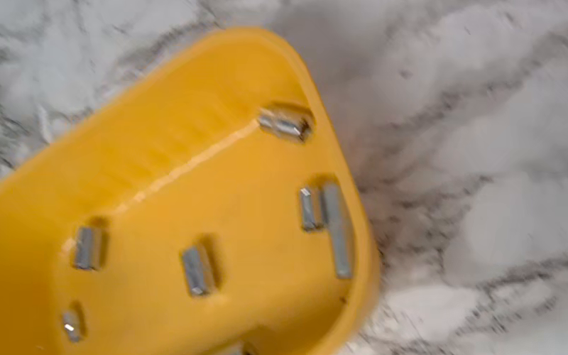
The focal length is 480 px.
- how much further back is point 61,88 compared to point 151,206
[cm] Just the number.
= 7.7
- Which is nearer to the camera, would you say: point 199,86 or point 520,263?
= point 520,263
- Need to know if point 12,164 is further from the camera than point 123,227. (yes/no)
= yes
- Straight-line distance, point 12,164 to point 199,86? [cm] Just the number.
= 21.4
